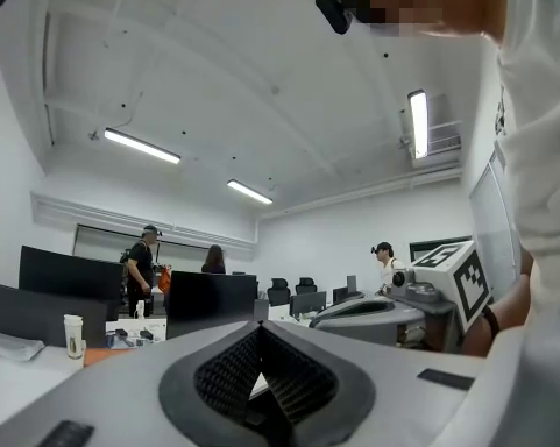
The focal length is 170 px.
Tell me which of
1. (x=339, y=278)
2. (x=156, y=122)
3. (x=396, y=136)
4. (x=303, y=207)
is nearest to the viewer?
(x=156, y=122)

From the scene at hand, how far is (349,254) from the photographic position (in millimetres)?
3487

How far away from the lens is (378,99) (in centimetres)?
213.9

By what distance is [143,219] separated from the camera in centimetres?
278.2

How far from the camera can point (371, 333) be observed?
137mm

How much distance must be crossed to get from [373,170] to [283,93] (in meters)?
2.437

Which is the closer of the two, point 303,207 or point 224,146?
point 224,146

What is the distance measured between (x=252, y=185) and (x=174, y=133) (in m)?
2.223

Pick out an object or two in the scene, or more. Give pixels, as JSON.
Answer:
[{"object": "orange box", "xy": [98, 354]}]

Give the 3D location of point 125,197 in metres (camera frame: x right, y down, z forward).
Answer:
(-3.106, -0.571, 2.752)

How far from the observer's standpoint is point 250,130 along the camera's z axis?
9.026 ft

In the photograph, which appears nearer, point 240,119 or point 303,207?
point 240,119

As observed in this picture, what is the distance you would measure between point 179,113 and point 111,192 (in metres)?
2.112

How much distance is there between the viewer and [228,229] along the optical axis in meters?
4.513

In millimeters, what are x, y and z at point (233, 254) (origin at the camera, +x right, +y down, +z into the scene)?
(-1319, 883, 4818)

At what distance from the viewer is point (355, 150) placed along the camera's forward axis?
314.8 centimetres

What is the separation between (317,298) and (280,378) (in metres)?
2.268

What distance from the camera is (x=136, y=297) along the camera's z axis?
1743 mm
